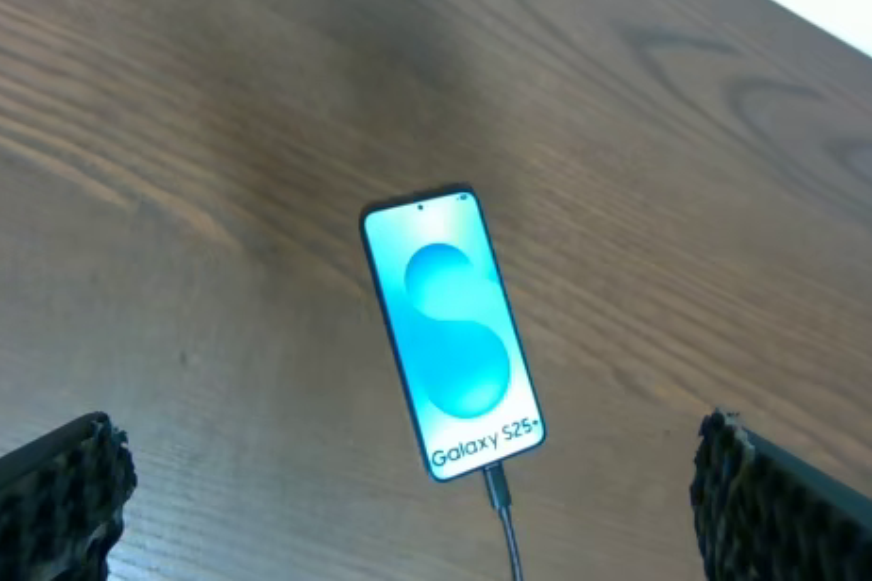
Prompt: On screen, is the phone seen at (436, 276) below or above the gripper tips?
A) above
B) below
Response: A)

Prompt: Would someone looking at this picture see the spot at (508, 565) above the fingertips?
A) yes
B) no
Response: B)

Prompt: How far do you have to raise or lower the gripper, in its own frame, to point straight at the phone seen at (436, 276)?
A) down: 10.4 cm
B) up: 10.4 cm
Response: A)

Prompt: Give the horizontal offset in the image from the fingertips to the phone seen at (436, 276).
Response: Right: 1.1 cm

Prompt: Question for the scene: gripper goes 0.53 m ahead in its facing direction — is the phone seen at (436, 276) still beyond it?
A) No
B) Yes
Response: A)

